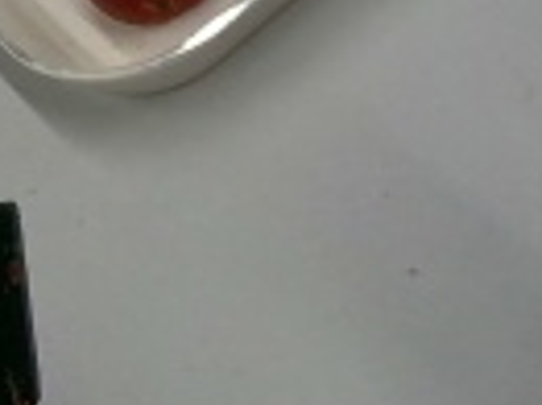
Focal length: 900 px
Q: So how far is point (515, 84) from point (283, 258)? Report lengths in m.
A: 0.058
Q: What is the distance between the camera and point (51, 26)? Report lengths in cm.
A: 20.7
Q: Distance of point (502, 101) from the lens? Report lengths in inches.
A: 6.9
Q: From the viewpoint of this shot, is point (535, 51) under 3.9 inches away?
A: no
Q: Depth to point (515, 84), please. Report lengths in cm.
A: 17.7
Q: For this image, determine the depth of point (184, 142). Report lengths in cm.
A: 19.0
